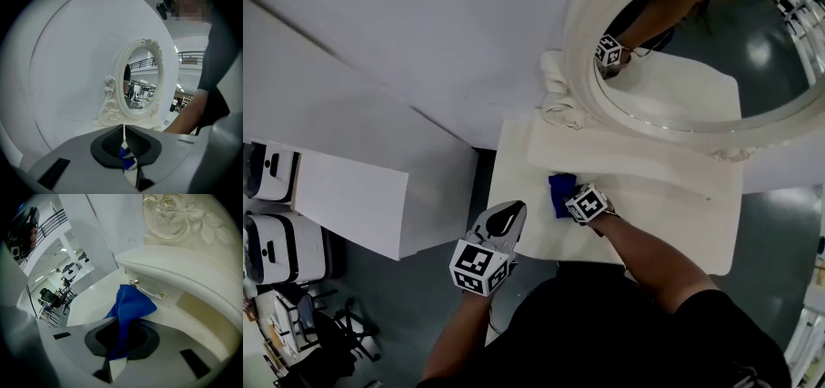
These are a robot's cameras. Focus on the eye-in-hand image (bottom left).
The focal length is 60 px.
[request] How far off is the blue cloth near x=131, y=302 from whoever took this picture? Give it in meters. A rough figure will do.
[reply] 0.10 m.
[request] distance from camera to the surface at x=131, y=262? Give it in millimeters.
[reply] 93 mm.
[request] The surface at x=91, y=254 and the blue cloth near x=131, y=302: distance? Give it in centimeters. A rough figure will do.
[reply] 62 cm.
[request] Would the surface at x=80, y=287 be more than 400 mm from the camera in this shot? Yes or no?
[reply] Yes.
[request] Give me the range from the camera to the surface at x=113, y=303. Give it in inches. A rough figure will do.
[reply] 6 in.
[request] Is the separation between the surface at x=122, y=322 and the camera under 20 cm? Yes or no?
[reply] Yes.
